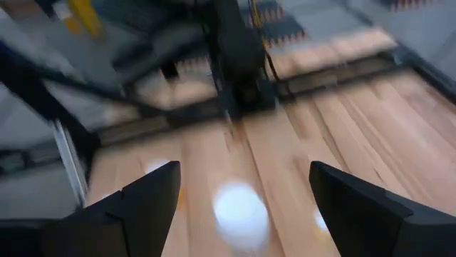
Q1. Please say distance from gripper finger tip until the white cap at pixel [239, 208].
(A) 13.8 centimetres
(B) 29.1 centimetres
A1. (B)

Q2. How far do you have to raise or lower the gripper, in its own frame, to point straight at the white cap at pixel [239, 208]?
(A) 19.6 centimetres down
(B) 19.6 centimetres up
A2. (A)

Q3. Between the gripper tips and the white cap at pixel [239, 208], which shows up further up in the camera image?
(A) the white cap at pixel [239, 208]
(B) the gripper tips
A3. (B)

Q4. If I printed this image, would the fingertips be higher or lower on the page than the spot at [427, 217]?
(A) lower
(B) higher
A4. (B)

